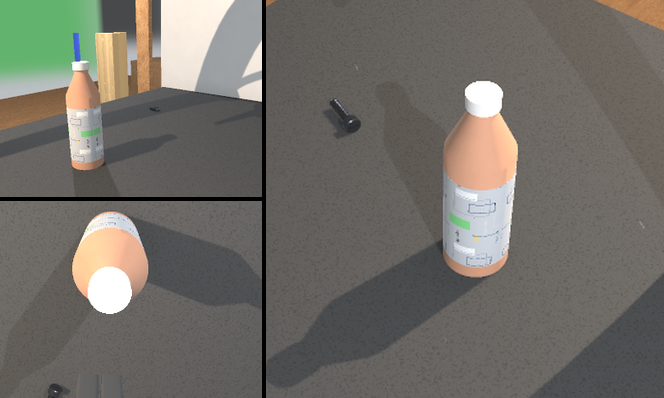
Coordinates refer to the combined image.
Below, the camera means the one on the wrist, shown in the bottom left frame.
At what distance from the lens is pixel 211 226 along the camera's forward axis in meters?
0.440

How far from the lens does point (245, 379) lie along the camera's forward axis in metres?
0.511

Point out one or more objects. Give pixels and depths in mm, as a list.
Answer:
- bolt [53,394]: 485 mm
- bottle [110,255]: 276 mm

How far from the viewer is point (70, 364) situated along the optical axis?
49.2 cm

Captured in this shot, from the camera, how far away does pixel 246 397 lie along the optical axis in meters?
0.521

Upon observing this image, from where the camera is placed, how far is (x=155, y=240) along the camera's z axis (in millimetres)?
442

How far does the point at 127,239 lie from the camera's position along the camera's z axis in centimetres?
29.6

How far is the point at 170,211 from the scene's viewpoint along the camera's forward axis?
0.432 metres
